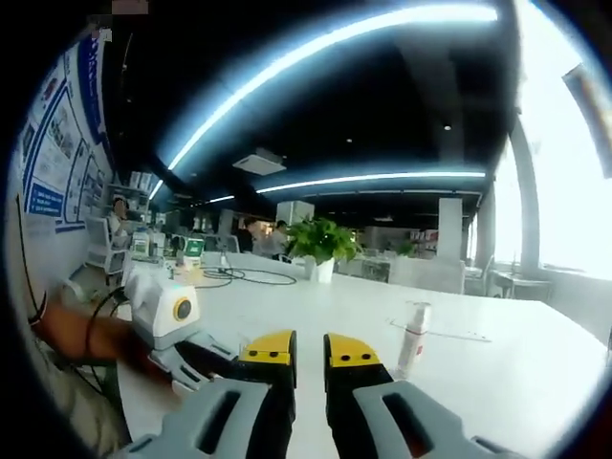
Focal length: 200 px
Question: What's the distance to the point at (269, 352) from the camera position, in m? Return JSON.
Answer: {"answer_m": 0.075}

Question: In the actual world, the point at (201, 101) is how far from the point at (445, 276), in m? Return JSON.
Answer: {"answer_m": 3.415}

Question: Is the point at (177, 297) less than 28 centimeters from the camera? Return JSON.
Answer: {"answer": true}

